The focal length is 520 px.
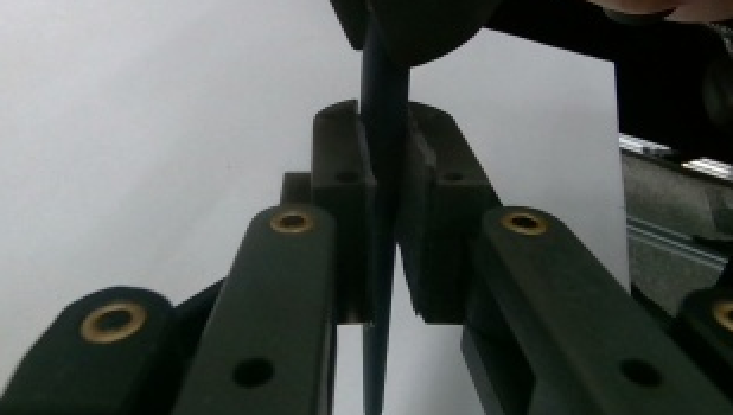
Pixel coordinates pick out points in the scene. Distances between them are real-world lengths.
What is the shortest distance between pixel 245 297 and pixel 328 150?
3.7 cm

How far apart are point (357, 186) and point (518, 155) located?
0.906 ft

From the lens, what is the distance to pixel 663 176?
1523 mm

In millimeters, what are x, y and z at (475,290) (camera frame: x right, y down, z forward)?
(18, 13, 85)

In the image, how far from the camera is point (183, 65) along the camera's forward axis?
0.353 m

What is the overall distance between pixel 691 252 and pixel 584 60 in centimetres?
103.6

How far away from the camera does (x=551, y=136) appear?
0.361m

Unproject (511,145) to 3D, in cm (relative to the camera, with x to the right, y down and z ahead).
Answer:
(9.6, -4.1, 34.6)

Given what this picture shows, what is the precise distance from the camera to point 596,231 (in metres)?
0.296

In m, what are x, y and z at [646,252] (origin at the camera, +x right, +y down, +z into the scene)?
(0.670, 0.107, 1.256)

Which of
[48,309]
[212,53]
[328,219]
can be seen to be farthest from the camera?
[212,53]

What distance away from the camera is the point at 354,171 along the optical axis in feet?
0.281

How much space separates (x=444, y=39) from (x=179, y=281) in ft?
0.607

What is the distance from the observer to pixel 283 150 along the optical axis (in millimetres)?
305

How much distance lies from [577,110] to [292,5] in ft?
0.836

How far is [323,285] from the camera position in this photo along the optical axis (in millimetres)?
65

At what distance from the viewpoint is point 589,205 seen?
31.2cm

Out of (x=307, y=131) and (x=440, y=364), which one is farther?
(x=307, y=131)

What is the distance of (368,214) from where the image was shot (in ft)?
0.277

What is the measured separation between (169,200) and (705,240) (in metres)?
1.408

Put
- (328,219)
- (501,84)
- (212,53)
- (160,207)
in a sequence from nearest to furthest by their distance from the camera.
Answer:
(328,219) → (160,207) → (212,53) → (501,84)

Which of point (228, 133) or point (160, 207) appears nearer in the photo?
point (160, 207)

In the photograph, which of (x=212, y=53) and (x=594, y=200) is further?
(x=212, y=53)
